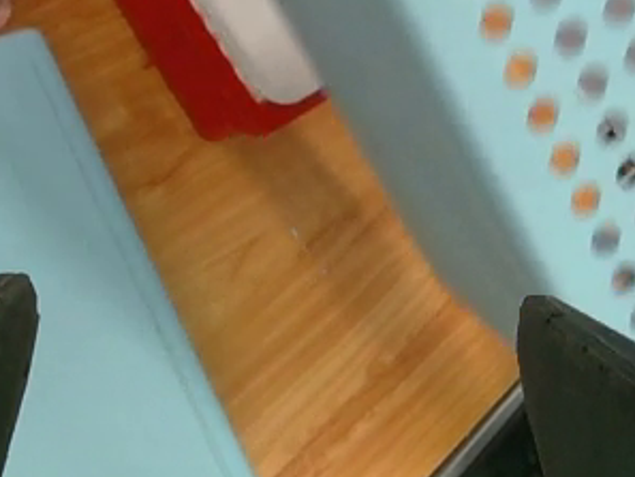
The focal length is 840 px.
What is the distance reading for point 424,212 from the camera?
295mm

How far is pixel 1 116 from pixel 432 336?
1.055ft

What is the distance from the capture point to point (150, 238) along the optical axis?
1.572 ft

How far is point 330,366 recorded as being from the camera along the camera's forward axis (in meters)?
0.52

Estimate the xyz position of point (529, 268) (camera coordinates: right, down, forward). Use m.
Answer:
(0.062, 0.009, 0.251)

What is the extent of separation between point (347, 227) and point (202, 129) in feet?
0.39

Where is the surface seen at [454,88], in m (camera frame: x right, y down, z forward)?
(0.036, -0.040, 0.224)

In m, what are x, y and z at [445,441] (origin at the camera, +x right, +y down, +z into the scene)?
(0.083, 0.132, 0.554)

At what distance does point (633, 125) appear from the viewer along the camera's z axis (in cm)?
23.6

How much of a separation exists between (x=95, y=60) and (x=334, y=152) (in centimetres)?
16.9

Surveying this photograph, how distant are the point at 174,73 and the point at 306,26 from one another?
243 mm

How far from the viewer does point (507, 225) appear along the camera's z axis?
24.5cm

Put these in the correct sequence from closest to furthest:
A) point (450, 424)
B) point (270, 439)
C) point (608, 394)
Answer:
point (608, 394)
point (270, 439)
point (450, 424)

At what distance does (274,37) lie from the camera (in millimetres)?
555

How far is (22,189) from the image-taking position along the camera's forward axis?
0.36m

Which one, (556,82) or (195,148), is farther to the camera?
(195,148)

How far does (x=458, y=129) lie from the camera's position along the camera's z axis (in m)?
0.23

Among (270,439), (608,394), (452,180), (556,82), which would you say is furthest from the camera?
(270,439)

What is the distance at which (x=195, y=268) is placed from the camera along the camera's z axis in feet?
1.61

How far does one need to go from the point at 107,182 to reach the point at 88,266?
0.04 meters

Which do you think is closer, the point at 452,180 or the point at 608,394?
the point at 608,394

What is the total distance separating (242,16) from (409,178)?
299 millimetres

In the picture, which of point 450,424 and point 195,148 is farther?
point 450,424
